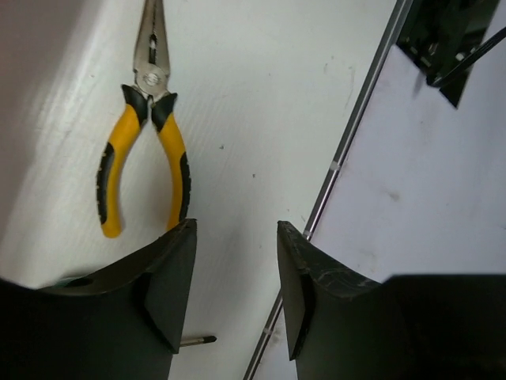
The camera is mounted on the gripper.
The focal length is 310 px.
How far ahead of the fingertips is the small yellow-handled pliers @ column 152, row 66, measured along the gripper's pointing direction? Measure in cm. About 10.4 cm.
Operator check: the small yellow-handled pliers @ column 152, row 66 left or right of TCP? Left.
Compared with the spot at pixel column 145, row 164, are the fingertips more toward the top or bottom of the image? Bottom.
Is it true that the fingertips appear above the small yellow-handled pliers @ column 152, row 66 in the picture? No.
